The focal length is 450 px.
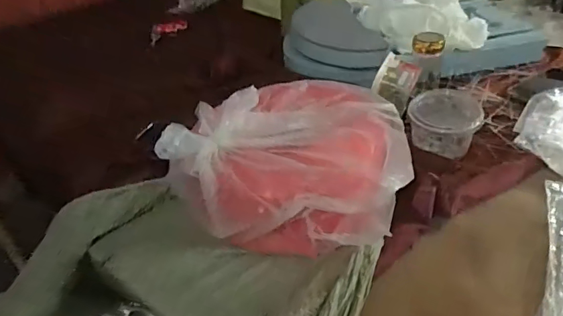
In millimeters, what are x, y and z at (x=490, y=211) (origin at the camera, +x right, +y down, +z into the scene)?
(290, 75, 621)

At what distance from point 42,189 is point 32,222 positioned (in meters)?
0.076

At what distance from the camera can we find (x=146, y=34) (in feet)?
3.843

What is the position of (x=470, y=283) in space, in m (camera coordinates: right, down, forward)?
(0.232, 0.154, 0.550)

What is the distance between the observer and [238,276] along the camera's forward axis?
586mm

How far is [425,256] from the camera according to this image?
0.583 meters

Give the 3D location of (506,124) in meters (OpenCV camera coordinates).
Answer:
(0.375, -0.056, 0.748)

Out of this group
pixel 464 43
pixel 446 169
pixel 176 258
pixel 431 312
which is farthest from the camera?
pixel 464 43

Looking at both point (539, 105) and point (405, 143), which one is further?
point (539, 105)

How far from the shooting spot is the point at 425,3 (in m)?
0.925

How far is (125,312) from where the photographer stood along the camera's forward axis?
812mm

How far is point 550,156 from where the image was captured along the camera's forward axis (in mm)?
658

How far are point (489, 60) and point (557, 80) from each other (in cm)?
13.1

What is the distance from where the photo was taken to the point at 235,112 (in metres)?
0.613

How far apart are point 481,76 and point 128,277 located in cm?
73.2

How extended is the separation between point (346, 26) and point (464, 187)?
0.473 meters

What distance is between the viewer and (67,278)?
2.106ft

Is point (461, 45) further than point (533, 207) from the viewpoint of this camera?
Yes

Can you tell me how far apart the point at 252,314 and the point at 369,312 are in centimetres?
13.9

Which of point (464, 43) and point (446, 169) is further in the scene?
point (464, 43)

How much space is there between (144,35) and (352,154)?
0.847 metres

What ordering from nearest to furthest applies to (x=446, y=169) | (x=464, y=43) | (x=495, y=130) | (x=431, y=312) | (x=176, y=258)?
(x=431, y=312)
(x=176, y=258)
(x=446, y=169)
(x=495, y=130)
(x=464, y=43)

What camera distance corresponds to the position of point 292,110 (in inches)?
25.39
